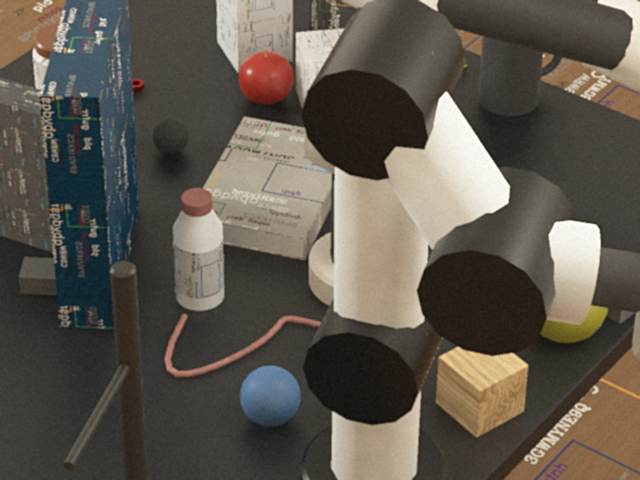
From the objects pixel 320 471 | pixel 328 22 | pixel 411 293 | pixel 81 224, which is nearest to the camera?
pixel 411 293

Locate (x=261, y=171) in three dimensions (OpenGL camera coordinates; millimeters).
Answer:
(-63, 73, -2248)

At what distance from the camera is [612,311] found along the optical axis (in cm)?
209.9

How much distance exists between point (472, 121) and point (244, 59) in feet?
0.911

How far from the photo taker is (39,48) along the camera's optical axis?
87.25 inches

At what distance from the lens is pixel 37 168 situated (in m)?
2.117

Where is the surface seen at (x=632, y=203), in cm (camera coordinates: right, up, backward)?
(33.6, 3.9, -225.6)

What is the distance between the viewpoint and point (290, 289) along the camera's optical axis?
7.013 ft

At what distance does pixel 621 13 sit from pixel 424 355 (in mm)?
470

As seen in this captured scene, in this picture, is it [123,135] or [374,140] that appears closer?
[374,140]

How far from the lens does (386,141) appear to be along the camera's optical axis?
160.0 cm

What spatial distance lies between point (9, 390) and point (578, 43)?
0.640 meters

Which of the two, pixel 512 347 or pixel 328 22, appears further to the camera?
pixel 328 22

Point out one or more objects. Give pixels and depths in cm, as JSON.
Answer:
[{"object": "box", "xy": [90, 156], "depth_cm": 195.4}]

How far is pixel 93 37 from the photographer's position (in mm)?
1989

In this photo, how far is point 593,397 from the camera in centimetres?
295.4

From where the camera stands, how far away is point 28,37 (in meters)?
3.663

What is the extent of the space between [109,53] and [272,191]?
12.46 inches
